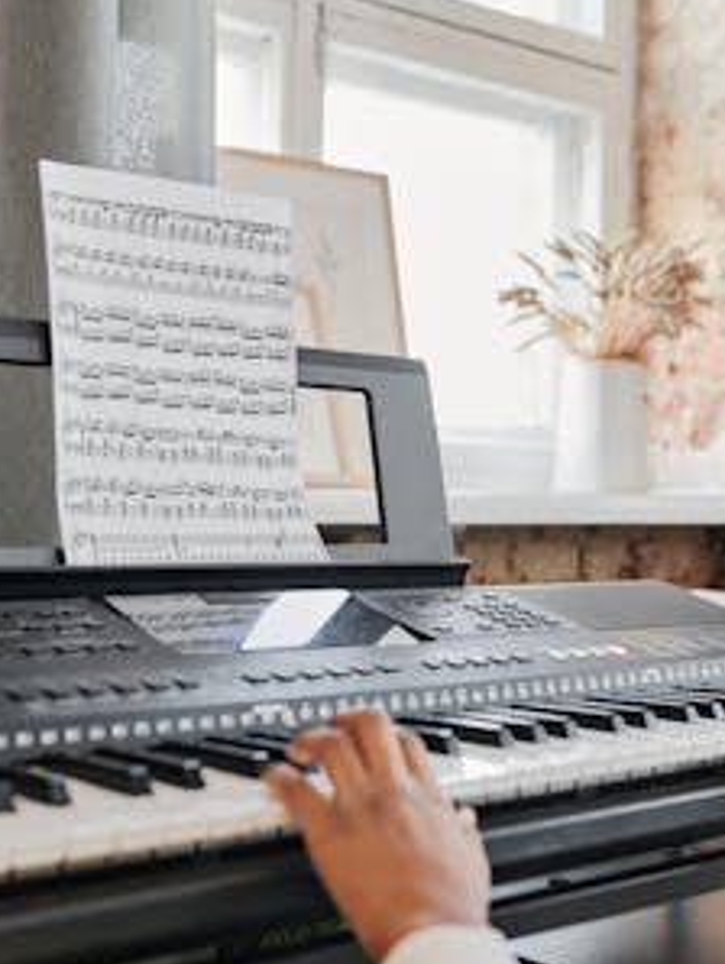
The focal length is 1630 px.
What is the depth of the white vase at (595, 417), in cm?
250.2
